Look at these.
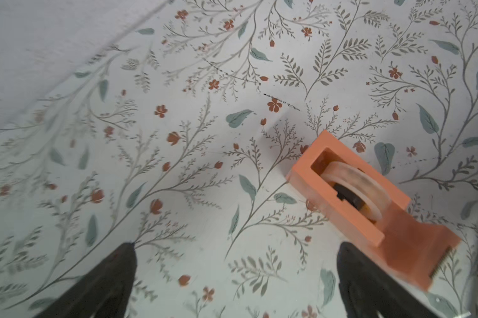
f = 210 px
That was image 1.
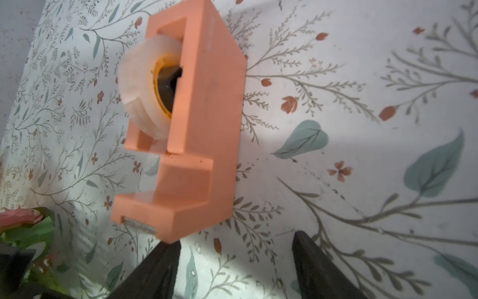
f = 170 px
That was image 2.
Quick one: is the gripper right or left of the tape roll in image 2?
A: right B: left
A: right
